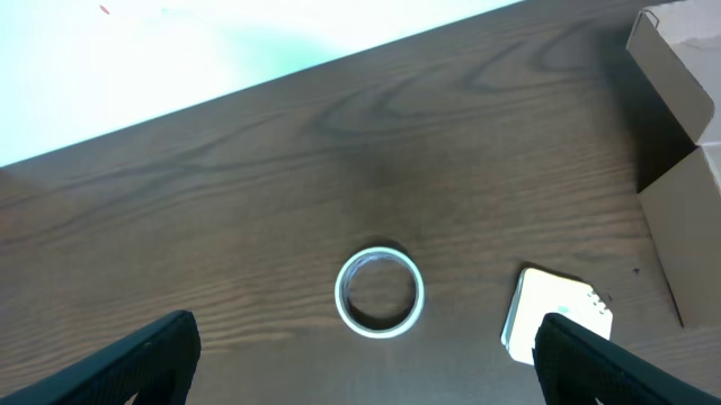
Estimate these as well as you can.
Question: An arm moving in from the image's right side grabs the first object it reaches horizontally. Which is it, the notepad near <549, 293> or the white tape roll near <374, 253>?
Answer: the notepad

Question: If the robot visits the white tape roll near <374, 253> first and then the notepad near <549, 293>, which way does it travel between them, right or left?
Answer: right

